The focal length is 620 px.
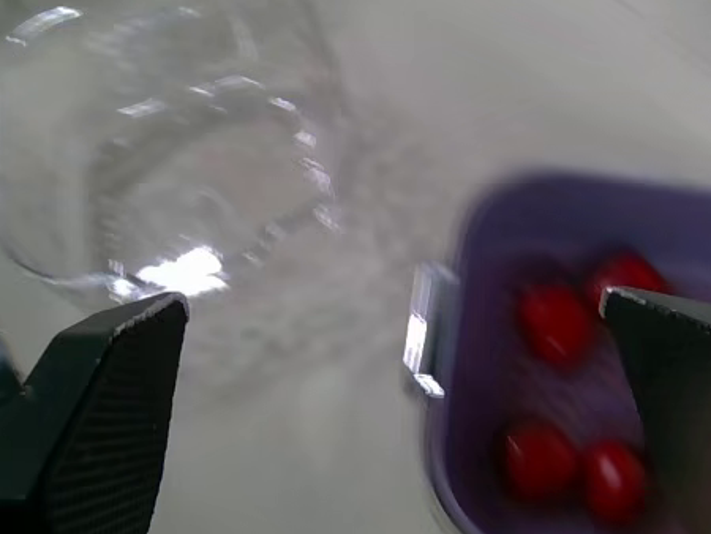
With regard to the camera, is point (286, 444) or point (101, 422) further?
point (286, 444)

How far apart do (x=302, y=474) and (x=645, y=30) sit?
309mm

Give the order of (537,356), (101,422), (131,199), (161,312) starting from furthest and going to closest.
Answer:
(131,199)
(537,356)
(161,312)
(101,422)

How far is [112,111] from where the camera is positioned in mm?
353

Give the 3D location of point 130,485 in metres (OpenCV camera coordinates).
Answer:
(-0.027, 0.026, 0.074)

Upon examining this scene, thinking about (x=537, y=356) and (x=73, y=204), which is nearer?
(x=537, y=356)

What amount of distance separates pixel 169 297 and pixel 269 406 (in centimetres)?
18.8

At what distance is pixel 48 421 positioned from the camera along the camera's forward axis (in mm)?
60

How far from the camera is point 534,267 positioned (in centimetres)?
25.4

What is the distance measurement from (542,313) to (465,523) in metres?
0.094

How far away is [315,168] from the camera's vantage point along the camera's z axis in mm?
330

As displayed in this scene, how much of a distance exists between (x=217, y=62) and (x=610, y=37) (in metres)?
0.228

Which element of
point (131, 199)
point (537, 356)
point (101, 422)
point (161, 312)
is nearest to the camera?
point (101, 422)

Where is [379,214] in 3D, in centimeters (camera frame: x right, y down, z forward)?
(1.2, -2.7, 31.2)

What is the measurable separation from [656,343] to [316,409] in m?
0.203

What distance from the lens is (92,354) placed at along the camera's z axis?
70 millimetres

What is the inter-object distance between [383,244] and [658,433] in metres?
0.221

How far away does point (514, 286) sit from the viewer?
0.827 feet

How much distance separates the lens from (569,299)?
0.248 metres

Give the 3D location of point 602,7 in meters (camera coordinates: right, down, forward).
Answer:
(0.147, -0.155, 0.369)

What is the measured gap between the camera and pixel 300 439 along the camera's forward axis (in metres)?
0.269

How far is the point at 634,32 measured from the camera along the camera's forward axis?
359 mm
